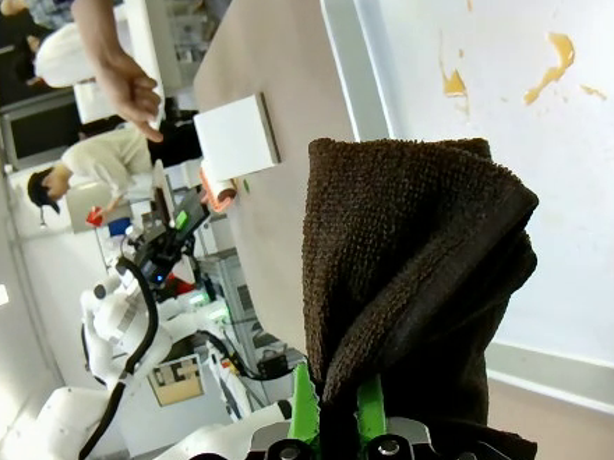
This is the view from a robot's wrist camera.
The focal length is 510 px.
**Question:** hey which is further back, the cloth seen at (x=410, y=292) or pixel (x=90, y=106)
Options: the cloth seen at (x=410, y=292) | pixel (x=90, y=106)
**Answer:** pixel (x=90, y=106)

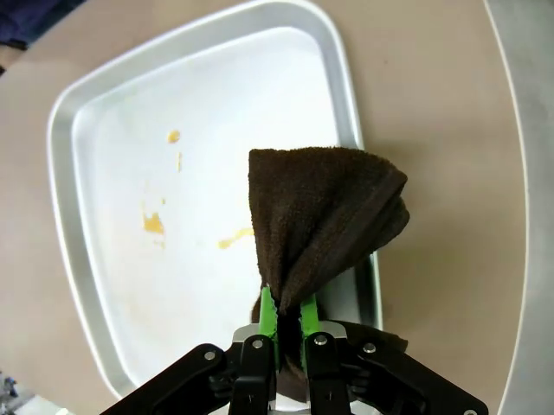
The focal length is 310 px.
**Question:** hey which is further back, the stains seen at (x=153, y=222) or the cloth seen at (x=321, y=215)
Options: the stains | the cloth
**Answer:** the stains

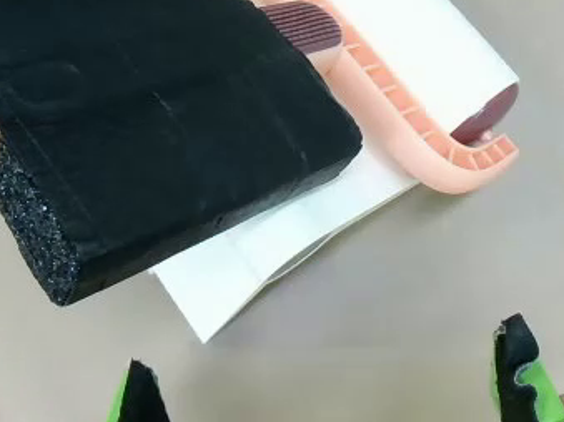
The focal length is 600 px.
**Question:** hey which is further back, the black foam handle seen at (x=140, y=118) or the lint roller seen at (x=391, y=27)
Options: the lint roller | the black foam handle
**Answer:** the lint roller

